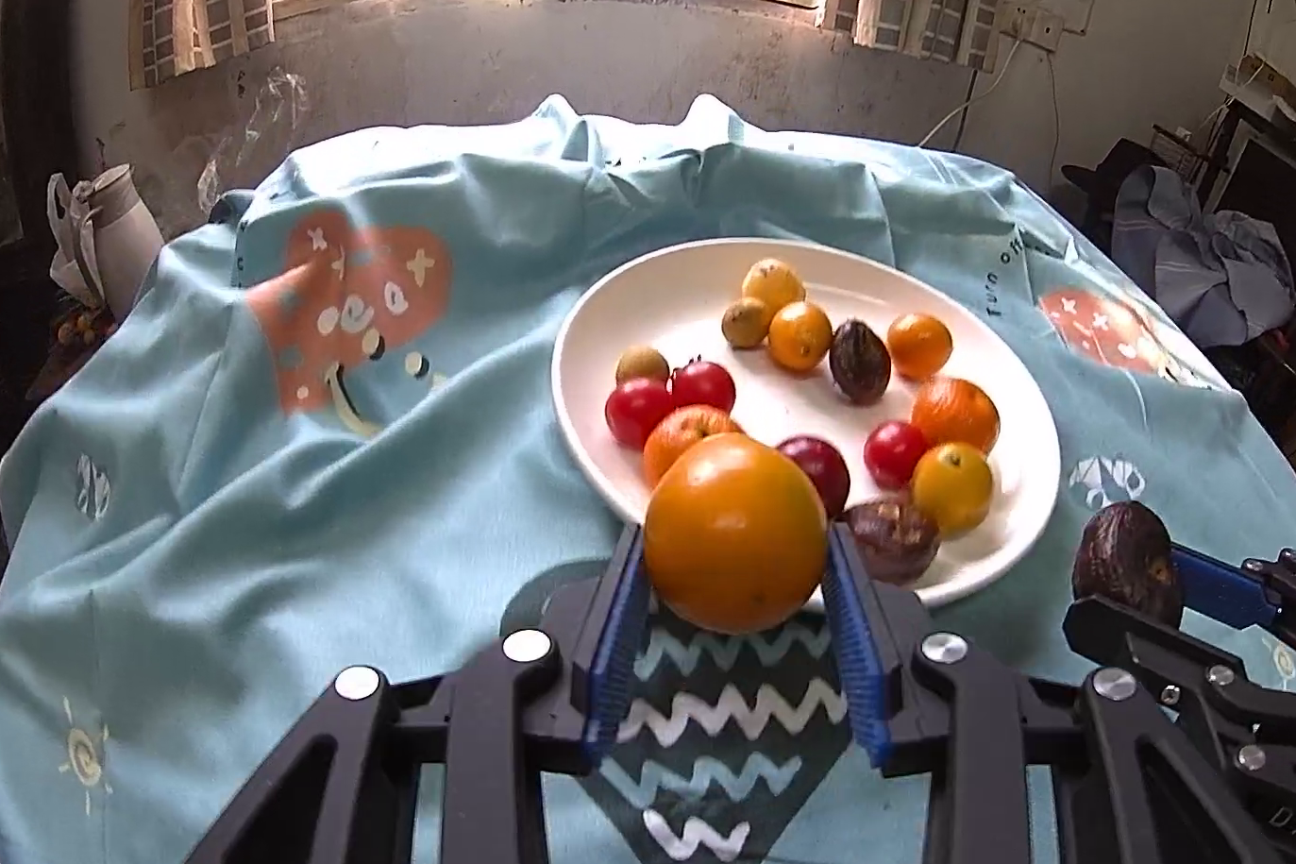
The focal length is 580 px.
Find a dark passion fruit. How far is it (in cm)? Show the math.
Pixel: (856, 355)
Opposite edges: (833, 337), (885, 389)
Apparent size = √((885 − 833)² + (389 − 337)²) = 74 px
True size ≈ 3.9 cm
Depth = focal length × true size / apparent size = 580 × 3.9 / 74 = 30.6 cm
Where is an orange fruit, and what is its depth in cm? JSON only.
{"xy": [735, 521], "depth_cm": 10.2}
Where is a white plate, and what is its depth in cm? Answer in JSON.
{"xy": [667, 299], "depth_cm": 32.9}
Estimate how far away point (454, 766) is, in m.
0.052
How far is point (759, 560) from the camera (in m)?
0.101
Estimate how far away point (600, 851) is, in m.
0.138
